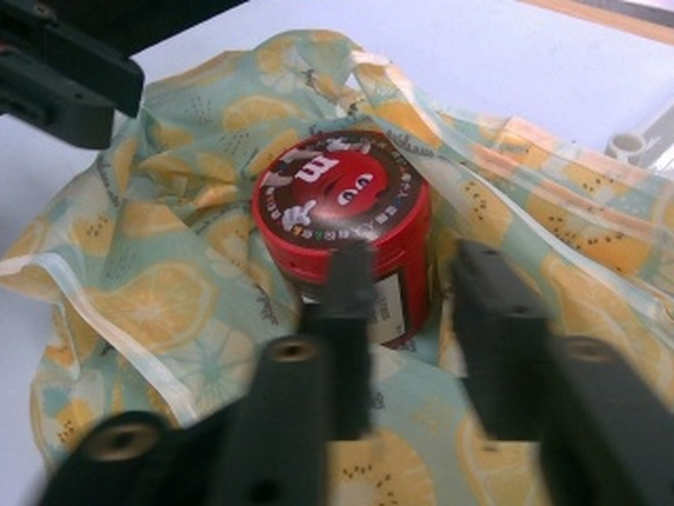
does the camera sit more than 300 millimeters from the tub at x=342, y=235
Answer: no
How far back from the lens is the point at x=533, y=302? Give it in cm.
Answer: approx. 7.7 centimeters
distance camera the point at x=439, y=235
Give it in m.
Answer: approx. 0.173 meters
